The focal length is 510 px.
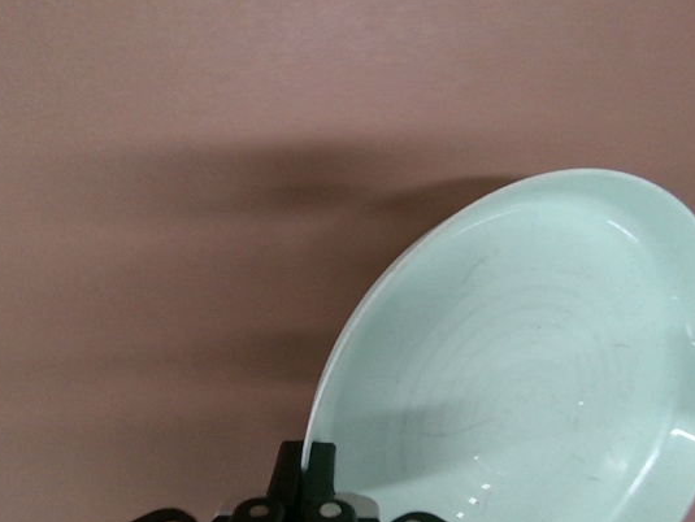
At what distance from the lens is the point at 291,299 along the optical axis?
9.50 inches

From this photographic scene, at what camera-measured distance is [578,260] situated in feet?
0.565

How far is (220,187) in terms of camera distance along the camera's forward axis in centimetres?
22.4

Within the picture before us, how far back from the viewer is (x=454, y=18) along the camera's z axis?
0.205 meters

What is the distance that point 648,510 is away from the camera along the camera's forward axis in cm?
19.7

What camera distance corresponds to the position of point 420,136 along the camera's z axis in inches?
8.62

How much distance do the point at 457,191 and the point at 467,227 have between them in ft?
0.245

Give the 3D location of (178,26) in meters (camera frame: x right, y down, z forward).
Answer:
(-0.068, -0.094, 0.203)

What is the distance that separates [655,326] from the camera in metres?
0.189

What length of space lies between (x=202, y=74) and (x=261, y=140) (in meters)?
0.035

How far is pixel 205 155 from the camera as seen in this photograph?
0.219 metres

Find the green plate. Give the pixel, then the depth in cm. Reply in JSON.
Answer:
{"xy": [529, 369], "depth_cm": 17.9}

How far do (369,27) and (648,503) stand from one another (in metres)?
0.221

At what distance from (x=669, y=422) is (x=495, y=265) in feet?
0.356

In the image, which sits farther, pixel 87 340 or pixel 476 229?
pixel 87 340

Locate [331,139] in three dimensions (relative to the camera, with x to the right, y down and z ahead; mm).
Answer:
(-7, -52, 218)

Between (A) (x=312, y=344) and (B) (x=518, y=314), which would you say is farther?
(A) (x=312, y=344)

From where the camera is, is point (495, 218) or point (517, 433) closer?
point (495, 218)
